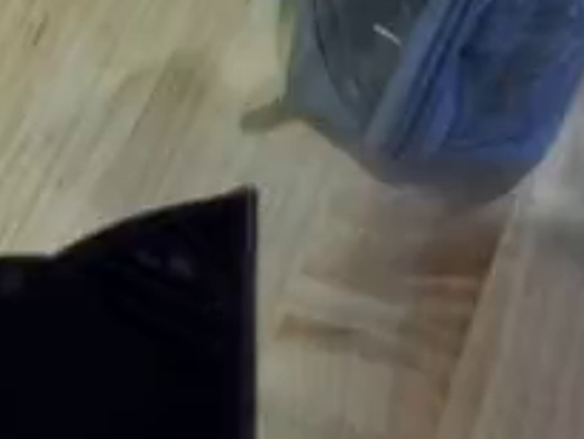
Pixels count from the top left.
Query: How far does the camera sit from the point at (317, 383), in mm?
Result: 265 mm
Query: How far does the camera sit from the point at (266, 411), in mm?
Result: 263 mm
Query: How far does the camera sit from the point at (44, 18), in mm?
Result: 307 mm
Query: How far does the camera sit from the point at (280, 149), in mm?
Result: 290 mm
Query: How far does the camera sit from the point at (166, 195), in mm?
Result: 285 mm
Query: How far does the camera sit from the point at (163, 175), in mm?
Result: 287 mm
